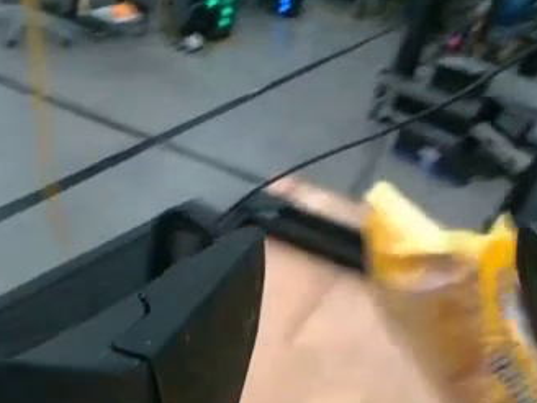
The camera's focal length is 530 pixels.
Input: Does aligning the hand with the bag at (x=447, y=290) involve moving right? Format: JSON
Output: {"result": true}
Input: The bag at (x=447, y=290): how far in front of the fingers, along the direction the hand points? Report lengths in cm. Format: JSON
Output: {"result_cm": 11.1}
